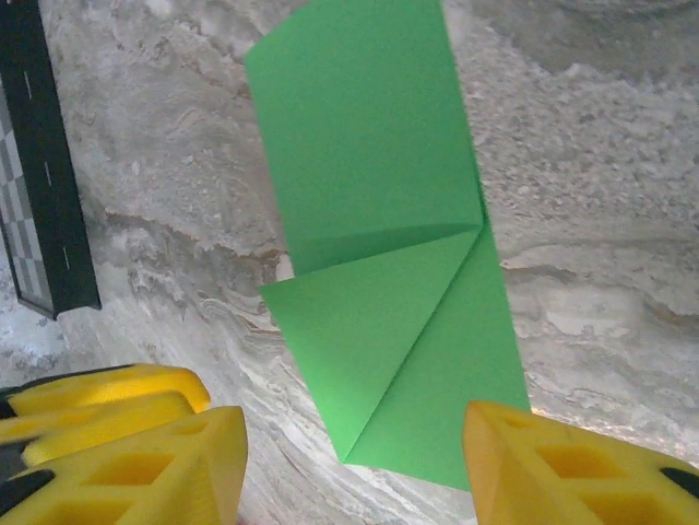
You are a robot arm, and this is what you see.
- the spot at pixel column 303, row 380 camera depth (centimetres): 21.9
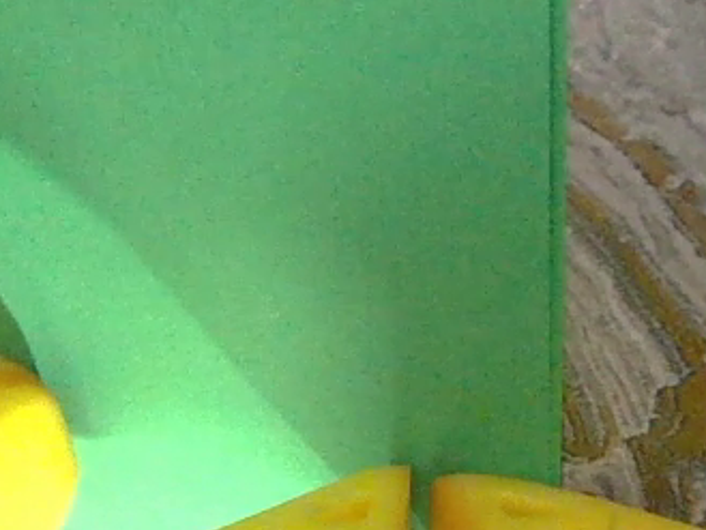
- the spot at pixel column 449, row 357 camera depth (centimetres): 8.3
